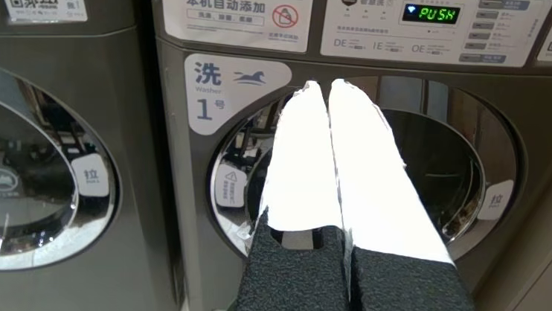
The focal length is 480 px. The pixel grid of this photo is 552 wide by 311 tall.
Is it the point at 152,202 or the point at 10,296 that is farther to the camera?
the point at 10,296

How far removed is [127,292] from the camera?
1.11 metres

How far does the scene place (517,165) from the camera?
0.79m

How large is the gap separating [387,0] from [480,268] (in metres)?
0.67

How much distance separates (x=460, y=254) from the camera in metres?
0.94

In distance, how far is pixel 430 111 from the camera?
70.1cm

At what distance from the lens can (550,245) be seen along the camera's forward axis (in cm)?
93.2

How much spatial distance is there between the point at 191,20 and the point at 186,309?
88.3cm

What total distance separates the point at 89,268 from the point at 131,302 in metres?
0.16

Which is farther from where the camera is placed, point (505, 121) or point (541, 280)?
point (541, 280)

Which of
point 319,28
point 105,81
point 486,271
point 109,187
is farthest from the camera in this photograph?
point 486,271

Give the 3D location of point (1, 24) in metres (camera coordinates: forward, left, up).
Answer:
(0.627, 0.360, 0.172)

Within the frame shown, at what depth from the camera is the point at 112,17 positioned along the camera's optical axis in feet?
2.10

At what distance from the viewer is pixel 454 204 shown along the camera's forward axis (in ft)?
2.84

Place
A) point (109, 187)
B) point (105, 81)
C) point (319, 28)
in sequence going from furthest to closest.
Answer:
point (109, 187)
point (105, 81)
point (319, 28)

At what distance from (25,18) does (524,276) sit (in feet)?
3.35

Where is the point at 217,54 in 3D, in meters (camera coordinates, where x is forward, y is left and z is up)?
(0.639, 0.079, 0.135)

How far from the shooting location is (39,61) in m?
0.67

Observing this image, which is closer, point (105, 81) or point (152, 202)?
point (105, 81)

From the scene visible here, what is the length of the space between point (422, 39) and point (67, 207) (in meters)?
0.69

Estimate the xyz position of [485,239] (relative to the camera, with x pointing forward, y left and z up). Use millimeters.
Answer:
(926, -398, -160)

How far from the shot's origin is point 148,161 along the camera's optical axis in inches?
33.47

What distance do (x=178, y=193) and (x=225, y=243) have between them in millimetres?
141
